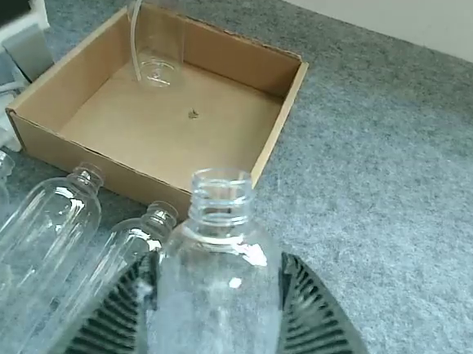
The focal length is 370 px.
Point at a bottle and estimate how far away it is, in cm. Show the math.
Position in the image: (217, 316)
Endpoints: (158, 278), (280, 278)
Apparent size = 280 - 158 = 122 px
Real size: about 3.8 cm
Depth = focal length * real size / apparent size = 370 * 3.8 / 122 = 11.5 cm
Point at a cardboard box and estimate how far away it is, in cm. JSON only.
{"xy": [87, 111], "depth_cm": 27.7}
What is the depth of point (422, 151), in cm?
31.4
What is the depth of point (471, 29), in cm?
38.1
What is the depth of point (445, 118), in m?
0.344
